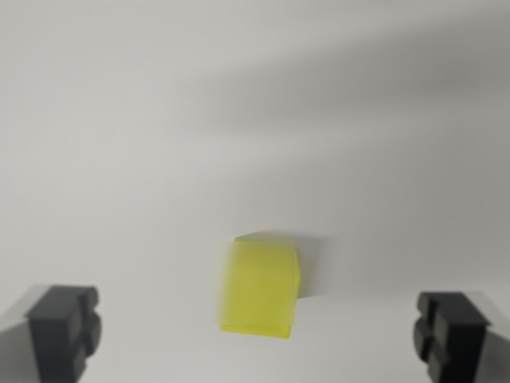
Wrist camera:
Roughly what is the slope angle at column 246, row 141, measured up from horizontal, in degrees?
0 deg.
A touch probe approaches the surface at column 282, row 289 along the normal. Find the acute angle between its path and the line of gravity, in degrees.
7 deg.
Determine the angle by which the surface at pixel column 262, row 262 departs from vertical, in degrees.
1 deg.
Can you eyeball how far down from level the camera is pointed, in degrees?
75 deg.
